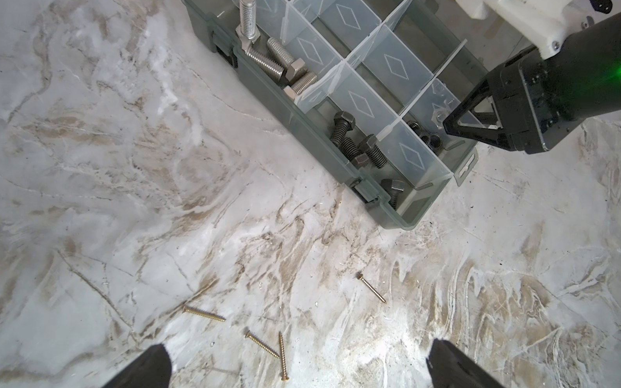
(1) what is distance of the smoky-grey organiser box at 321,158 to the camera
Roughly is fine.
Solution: 28cm
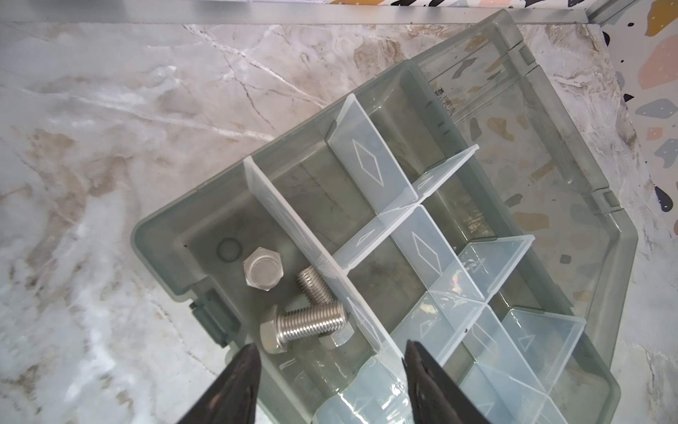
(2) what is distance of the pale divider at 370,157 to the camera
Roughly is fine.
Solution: 16cm
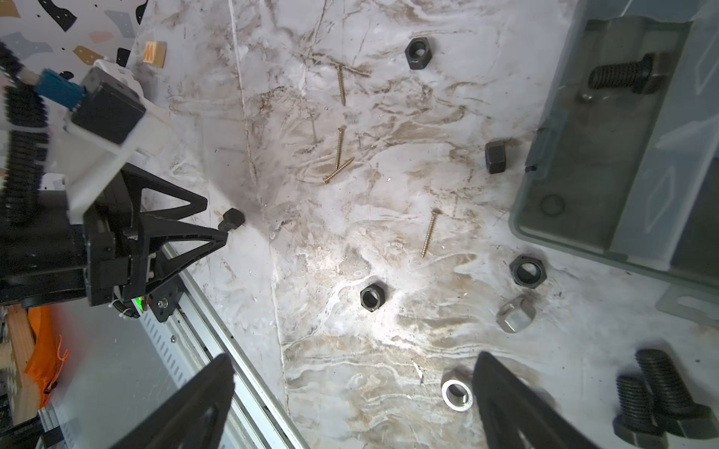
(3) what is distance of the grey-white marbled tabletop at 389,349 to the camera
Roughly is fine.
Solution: 24cm
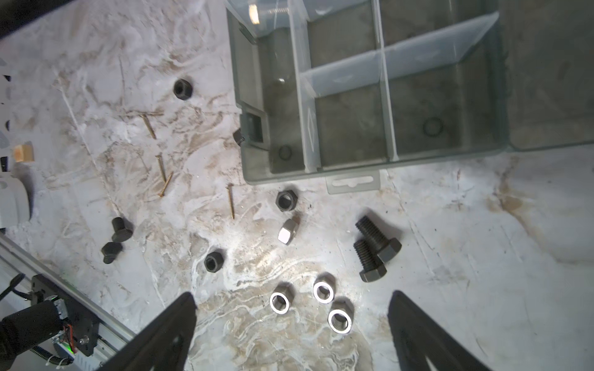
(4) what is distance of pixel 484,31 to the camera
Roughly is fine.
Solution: 13cm
